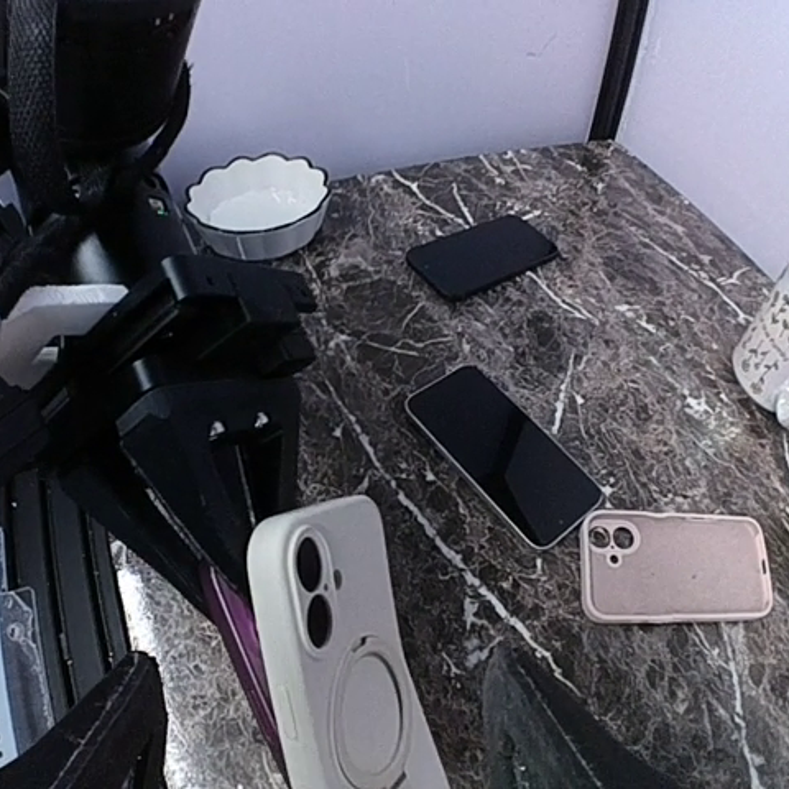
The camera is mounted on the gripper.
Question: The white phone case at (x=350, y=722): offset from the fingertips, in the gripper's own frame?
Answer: right 0.3 inches, down 2.8 inches, forward 1.3 inches

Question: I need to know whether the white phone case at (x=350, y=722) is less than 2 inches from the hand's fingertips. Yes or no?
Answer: no

